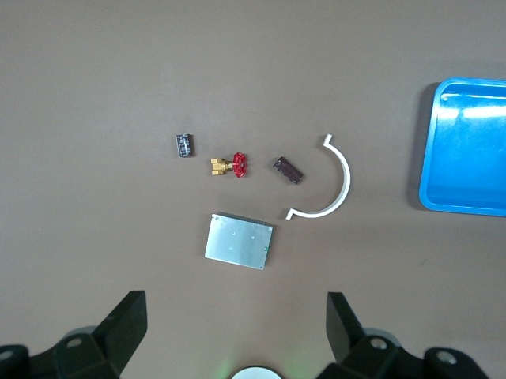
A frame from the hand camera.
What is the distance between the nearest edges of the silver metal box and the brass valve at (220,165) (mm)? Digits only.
80
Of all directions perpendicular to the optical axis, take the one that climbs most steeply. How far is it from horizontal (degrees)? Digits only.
8
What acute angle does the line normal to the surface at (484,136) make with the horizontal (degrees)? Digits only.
90
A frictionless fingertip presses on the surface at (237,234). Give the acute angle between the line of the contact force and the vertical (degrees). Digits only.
1
